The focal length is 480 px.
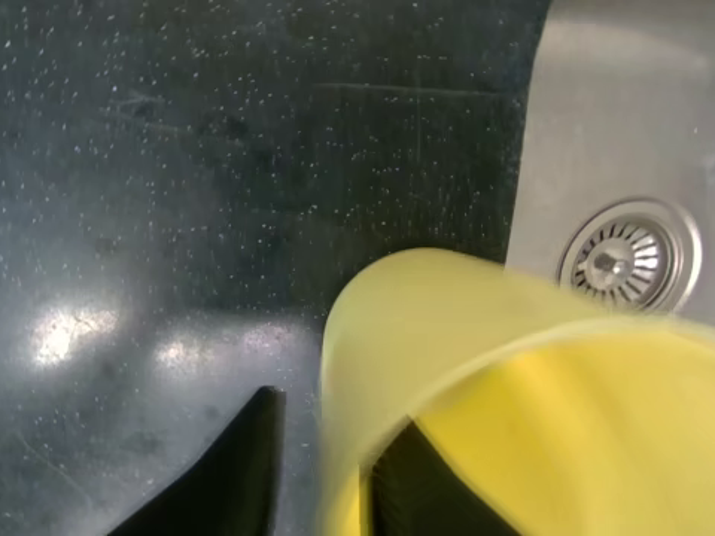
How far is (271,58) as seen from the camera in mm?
127

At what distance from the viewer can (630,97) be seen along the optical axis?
0.157 metres

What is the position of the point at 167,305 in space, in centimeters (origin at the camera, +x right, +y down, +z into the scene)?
(-5.5, 1.1, 13.5)

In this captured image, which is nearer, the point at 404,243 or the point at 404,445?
the point at 404,445

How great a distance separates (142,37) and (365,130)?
64mm

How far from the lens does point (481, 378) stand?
151 millimetres

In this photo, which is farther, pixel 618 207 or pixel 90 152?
pixel 618 207

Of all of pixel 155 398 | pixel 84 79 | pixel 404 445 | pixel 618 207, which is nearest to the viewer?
pixel 404 445

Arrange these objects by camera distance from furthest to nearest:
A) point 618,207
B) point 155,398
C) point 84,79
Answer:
point 618,207, point 155,398, point 84,79

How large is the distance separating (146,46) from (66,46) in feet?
0.065

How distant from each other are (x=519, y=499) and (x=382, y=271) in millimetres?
70

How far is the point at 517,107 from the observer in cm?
14.8

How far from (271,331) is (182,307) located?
2.8 cm

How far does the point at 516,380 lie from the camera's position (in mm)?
147

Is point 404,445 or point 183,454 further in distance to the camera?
point 183,454

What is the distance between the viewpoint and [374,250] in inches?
5.79

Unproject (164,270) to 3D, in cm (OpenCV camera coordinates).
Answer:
(-5.5, 0.1, 13.3)

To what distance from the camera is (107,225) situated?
0.414 ft

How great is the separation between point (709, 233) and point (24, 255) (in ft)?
0.701

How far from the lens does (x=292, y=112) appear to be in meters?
0.132

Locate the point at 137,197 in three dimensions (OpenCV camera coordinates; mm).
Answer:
(-60, -19, 126)

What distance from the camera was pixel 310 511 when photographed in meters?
0.163

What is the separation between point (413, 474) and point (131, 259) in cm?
9.9
